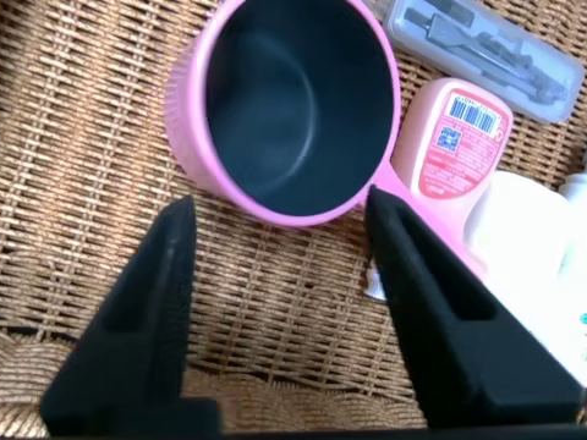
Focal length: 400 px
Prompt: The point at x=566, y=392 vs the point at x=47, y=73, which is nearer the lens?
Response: point at x=566, y=392

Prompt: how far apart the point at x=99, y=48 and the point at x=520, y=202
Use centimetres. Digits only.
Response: 23.1

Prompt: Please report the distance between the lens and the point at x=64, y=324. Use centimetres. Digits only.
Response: 17.6

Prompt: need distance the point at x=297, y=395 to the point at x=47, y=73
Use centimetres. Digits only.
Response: 20.1

